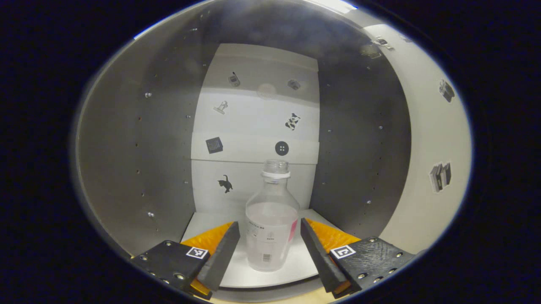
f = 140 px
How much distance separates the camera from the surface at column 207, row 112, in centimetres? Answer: about 31.7 cm
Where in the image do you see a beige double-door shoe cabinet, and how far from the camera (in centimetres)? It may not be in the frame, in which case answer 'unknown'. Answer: unknown
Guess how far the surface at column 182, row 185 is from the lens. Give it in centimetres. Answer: about 24.7 cm
